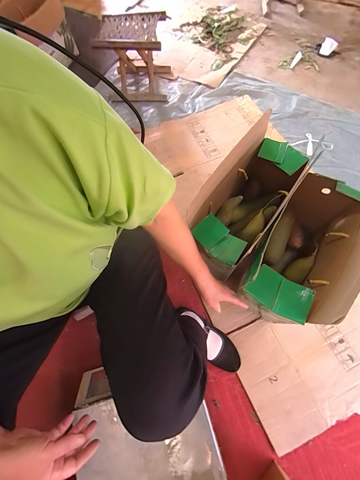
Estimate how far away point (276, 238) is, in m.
0.54
